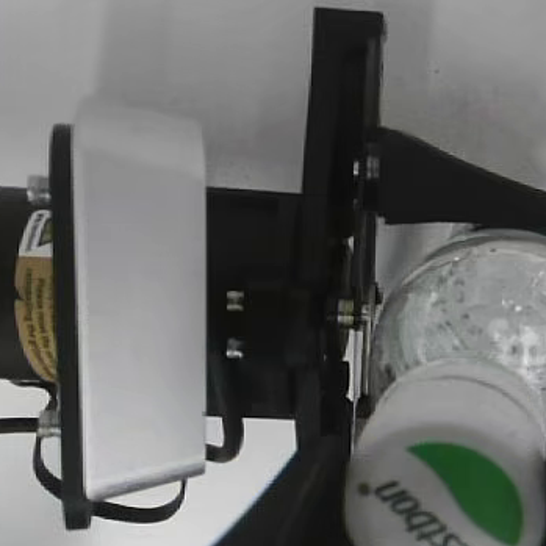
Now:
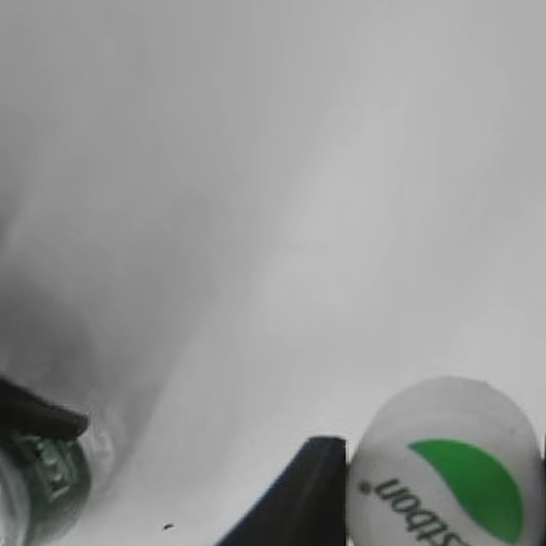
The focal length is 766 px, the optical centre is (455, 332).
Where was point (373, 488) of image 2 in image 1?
moved
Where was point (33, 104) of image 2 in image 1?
out of view
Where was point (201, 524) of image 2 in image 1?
out of view
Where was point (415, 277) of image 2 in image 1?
out of view
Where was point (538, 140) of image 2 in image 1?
out of view
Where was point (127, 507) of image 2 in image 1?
out of view
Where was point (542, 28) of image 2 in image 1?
out of view
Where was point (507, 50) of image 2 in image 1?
out of view
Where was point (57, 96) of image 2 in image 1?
out of view
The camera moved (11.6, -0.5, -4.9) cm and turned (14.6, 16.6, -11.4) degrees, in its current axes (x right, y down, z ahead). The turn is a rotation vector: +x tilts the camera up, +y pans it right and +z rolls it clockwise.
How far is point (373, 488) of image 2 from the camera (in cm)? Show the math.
In image 1: it moved, so can't triangulate
Depth ≈ 11.2 cm
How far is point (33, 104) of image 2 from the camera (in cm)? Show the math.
In image 1: out of view, so can't triangulate
Depth ≈ 31.7 cm
